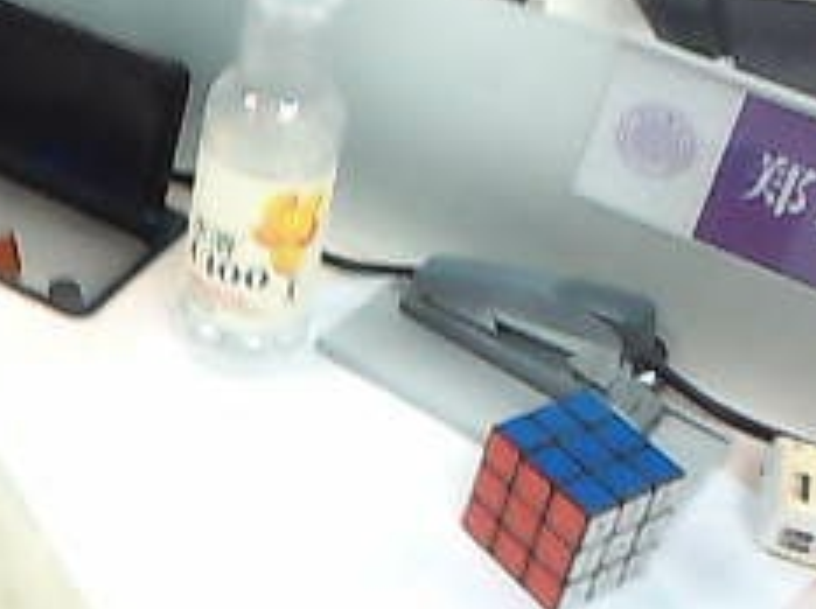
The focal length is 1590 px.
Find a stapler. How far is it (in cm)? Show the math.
Position in the image: (562, 334)
Endpoints: (402, 301), (658, 358)
Apparent size = sqrt((658 - 402)^2 + (358 - 301)^2) = 262 px
True size ≈ 12.7 cm
Depth = focal length * true size / apparent size = 1590 * 12.7 / 262 = 77.1 cm
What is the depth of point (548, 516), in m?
0.643
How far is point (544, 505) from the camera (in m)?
0.643
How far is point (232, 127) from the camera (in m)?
0.707
